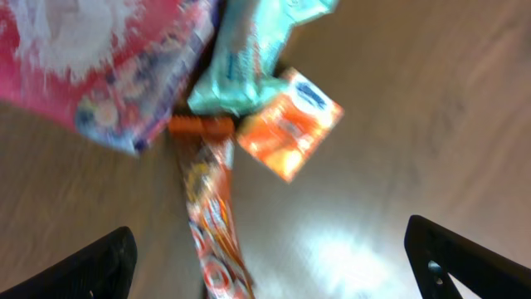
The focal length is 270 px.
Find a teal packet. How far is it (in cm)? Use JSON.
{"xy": [236, 87], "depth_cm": 18.3}
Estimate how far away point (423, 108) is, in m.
0.26
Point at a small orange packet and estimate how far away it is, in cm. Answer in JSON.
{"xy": [283, 133], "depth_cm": 20.3}
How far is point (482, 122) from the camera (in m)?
0.27
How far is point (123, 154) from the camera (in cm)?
21.0
